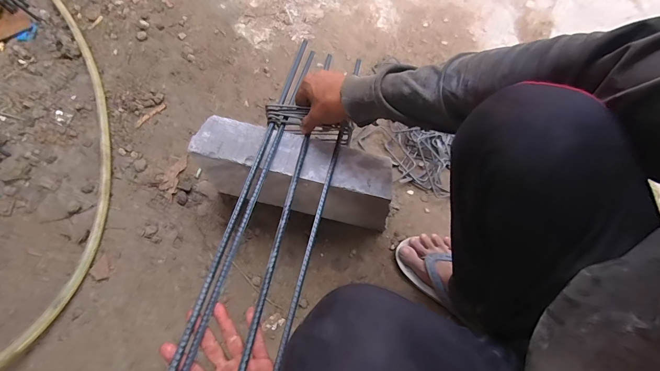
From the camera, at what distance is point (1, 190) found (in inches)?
28.09

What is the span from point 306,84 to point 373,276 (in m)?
0.394

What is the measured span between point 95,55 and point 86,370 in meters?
0.795

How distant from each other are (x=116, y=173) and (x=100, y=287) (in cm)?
25.5

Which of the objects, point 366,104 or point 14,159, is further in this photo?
point 14,159

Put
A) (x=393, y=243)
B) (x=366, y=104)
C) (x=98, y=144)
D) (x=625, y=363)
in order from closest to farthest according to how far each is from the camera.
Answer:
(x=625, y=363)
(x=366, y=104)
(x=393, y=243)
(x=98, y=144)

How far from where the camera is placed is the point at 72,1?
3.221 feet

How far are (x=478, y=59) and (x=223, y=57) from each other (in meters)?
0.769

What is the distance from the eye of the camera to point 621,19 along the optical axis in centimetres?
109.3

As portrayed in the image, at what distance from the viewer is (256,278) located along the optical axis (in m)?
0.635

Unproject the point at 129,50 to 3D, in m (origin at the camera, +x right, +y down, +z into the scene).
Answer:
(-0.568, -0.383, 0.914)

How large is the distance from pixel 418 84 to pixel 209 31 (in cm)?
82.0

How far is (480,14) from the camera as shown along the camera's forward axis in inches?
42.57

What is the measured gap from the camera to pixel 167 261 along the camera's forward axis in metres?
0.653

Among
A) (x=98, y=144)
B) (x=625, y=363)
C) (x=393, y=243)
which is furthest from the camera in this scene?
(x=98, y=144)

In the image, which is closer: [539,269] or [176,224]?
[539,269]

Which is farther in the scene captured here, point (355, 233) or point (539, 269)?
point (355, 233)

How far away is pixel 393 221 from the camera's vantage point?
2.337 feet

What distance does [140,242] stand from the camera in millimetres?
666

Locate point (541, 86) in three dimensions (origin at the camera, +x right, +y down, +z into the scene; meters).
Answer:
(0.188, -0.088, 0.286)

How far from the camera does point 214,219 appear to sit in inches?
27.21

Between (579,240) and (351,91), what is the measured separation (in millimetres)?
292

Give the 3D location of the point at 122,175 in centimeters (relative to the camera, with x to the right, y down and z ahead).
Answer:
(-47.5, -2.2, 73.7)
